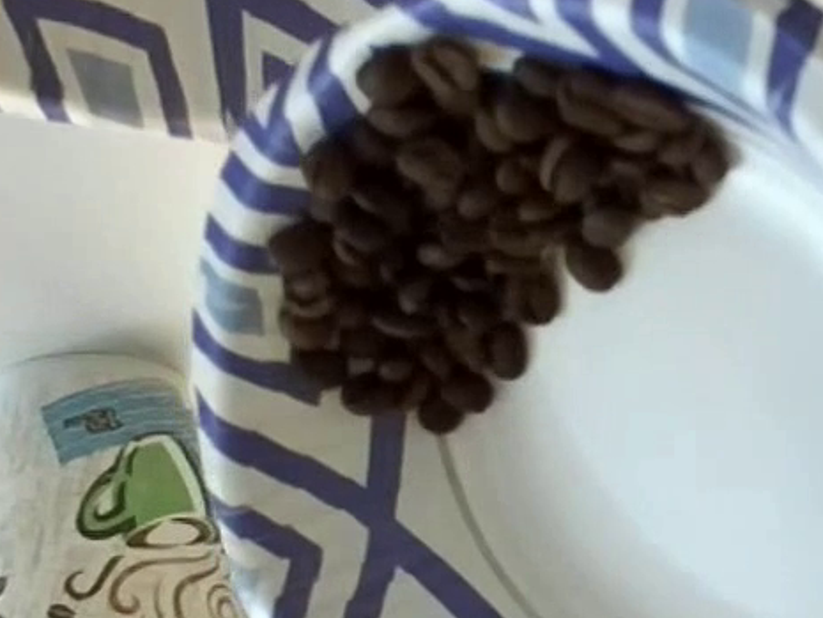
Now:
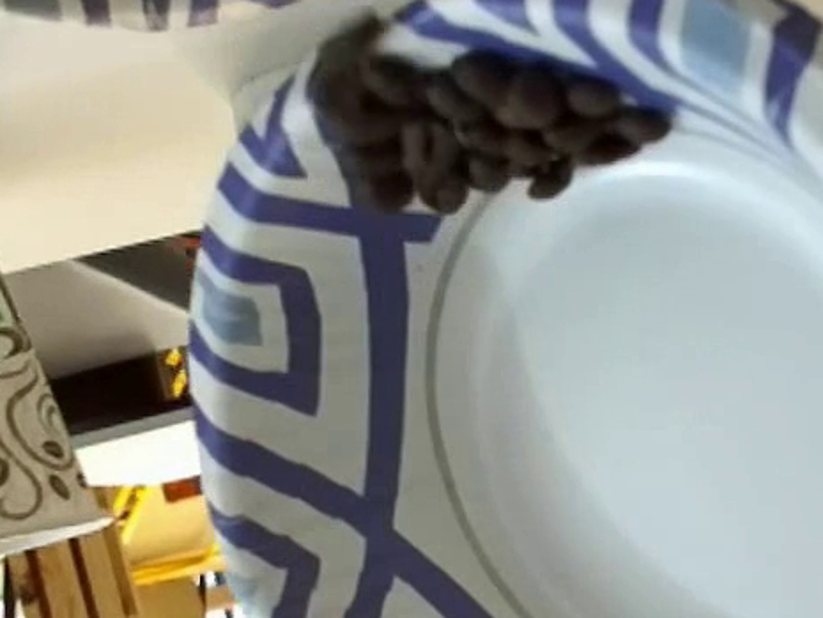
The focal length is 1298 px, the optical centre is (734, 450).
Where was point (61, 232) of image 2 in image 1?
hidden
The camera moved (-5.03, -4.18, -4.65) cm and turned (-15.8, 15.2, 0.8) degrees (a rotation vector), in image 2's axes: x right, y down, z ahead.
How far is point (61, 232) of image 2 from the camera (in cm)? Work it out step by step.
Same point in image 1: hidden, so can't triangulate
Depth ≈ 48.7 cm
